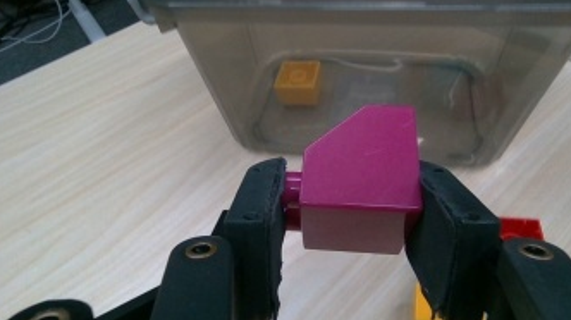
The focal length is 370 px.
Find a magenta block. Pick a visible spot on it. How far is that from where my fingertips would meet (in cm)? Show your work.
Where the fingertips would meet: at (344, 196), depth ≈ 11.4 cm
Magenta block: at (360, 176), depth ≈ 9.1 cm
Forward = object depth - fingertip depth = 9.1 - 11.4 = -2.3 cm
Right of the fingertips ≈ 0.2 cm
Down from the fingertips ≈ -0.6 cm
Distance = sqrt(forward^2 + right^2 + down^2) = sqrt((-2.3)^2 + 0.2^2 + (-0.6)^2) = 2.4 cm
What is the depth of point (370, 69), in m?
0.196
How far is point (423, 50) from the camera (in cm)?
18.0
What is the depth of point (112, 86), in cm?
35.2
